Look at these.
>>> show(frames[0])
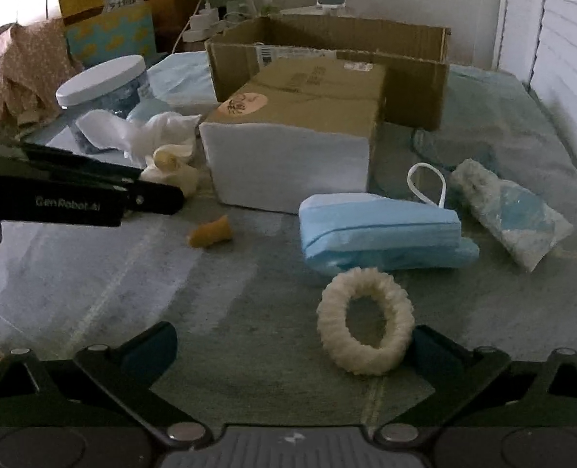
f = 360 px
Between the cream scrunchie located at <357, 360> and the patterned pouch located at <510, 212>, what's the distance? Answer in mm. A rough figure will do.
116

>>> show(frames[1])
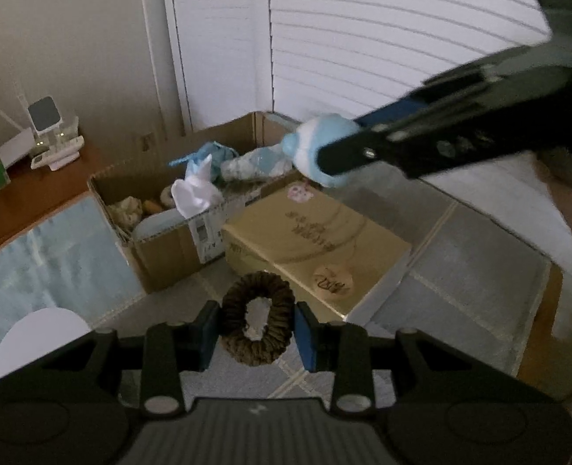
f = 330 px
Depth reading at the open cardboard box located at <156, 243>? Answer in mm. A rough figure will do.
250

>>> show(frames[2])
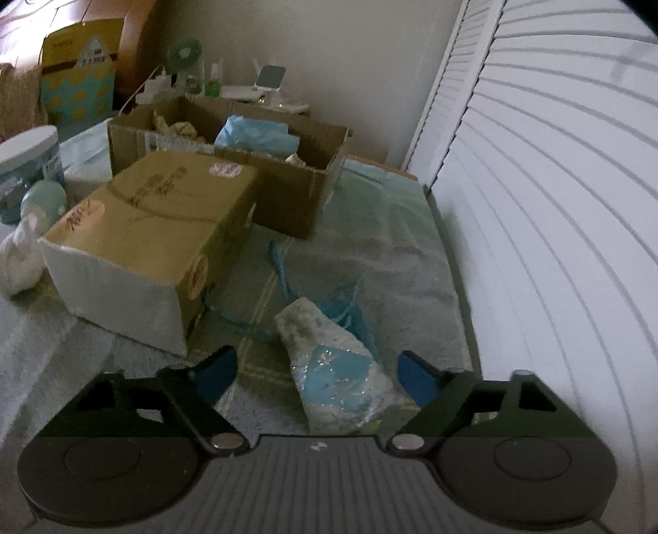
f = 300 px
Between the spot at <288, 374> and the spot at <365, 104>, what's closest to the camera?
spot at <288, 374>

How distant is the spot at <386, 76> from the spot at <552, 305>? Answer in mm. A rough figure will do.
872

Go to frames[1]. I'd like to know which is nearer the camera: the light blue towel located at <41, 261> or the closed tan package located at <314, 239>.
closed tan package

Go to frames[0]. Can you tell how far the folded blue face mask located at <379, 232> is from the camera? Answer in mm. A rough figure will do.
154

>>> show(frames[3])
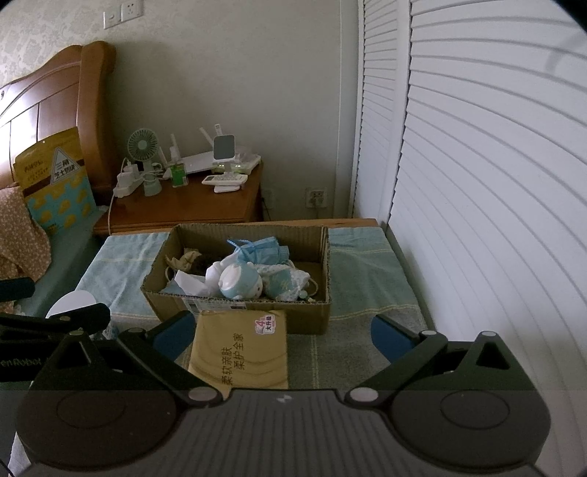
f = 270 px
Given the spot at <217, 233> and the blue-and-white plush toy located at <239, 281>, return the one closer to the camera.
blue-and-white plush toy located at <239, 281>

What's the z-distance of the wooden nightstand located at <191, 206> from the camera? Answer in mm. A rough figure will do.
703

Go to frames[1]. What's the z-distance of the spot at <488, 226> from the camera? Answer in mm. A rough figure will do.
352

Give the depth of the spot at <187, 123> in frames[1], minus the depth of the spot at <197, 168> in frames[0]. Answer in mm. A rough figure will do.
715

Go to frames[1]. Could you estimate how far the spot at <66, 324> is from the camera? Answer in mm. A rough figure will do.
182

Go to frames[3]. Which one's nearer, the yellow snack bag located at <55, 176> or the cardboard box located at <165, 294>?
cardboard box

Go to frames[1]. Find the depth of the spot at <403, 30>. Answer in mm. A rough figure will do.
333

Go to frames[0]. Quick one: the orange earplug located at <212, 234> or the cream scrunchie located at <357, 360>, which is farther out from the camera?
orange earplug

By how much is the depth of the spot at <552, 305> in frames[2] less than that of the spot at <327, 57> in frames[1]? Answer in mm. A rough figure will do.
299

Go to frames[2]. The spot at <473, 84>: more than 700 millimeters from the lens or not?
No

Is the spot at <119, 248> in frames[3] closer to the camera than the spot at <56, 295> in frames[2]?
No

